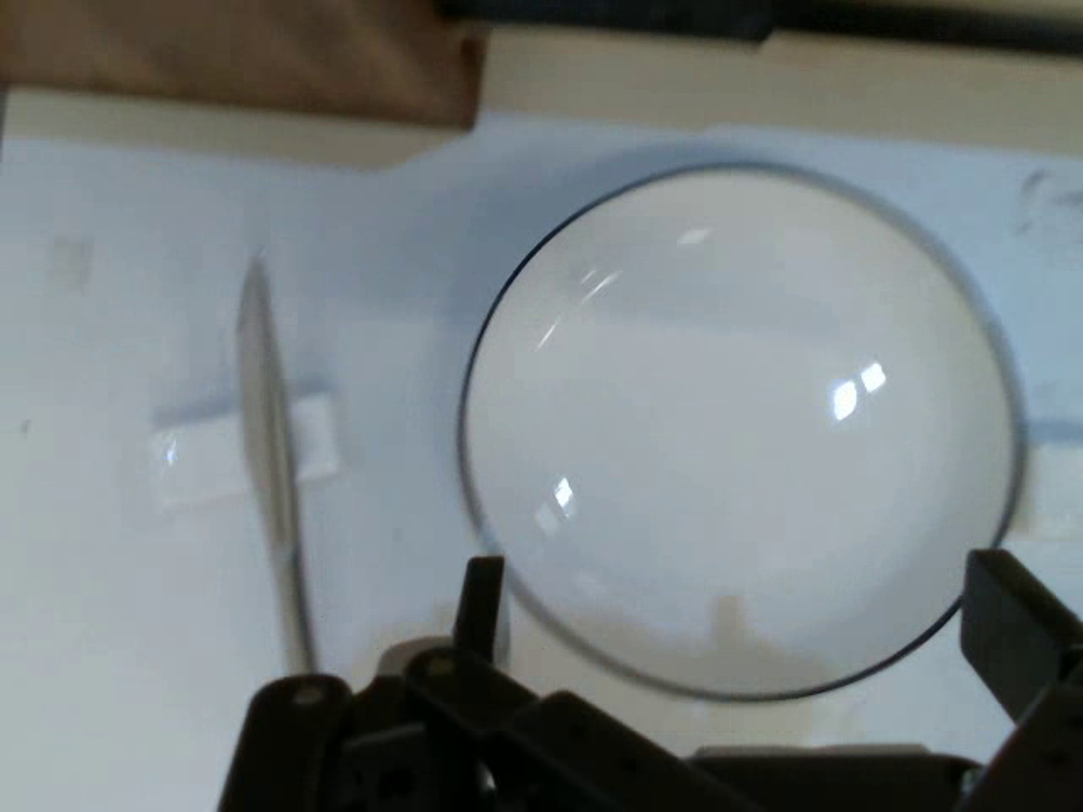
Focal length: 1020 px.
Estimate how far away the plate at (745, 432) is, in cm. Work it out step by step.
Actual size ≈ 19.0 cm
Opposite edges: (591, 653), (887, 208)
Size in the image = sqrt((887 - 591)^2 + (653 - 208)^2) = 534 px
Distance = focal length * actual size / size in the image = 1020 * 19.0 / 534 = 36.3 cm
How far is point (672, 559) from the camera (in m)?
0.365
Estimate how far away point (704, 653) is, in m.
0.356
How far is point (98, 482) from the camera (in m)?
0.400
